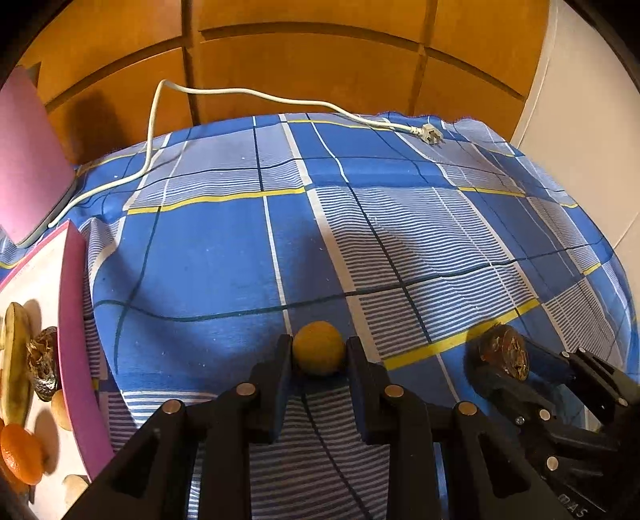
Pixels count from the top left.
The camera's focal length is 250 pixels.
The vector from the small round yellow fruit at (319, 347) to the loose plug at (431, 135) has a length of 36.0 cm.
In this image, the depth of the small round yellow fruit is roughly 10.4 cm.
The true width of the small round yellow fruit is 2.4 cm.
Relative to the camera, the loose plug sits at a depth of 30.0 cm.
